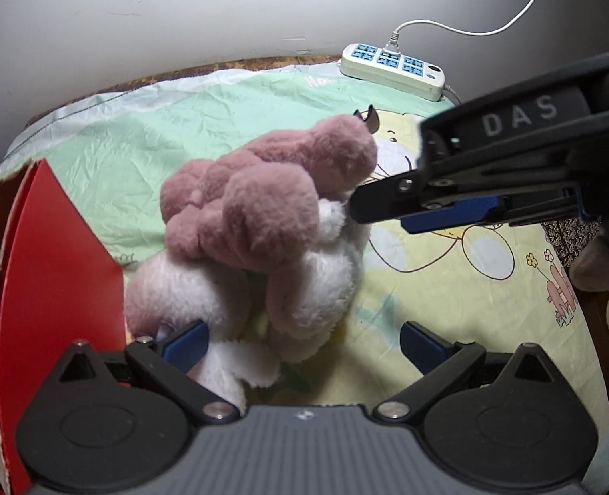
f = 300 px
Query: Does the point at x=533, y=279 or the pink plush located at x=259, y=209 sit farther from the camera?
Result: It's the point at x=533, y=279.
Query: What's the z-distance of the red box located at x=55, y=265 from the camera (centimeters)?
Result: Its depth is about 11.6 centimeters.
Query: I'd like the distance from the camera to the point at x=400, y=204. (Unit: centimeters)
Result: Maybe 11.3 centimeters.
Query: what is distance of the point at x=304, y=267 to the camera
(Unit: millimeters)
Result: 131 millimeters.
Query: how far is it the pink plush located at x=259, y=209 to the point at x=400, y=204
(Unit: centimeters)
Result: ~5.5 centimeters
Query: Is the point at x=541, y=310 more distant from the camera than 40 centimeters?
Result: nope
